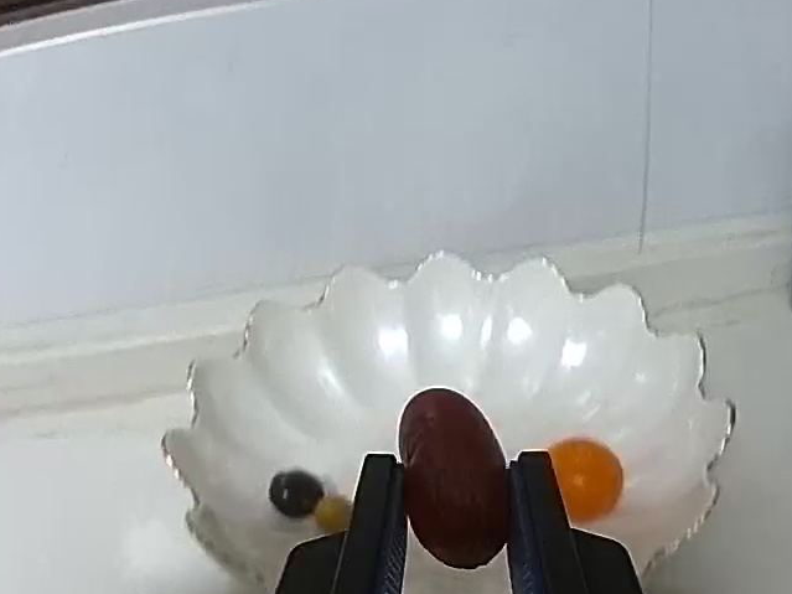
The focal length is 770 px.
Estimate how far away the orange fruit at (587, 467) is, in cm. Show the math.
Physical size ~ 4.3 cm
Opposite edges: (578, 438), (603, 518)
Size in the image = sqrt((603 - 578)**2 + (518 - 438)**2) = 84 px
Depth = focal length * physical size / size in the image = 770 * 4.3 / 84 = 39.4 cm
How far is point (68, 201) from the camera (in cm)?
43.8
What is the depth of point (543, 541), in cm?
9.7
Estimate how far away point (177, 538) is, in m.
0.386
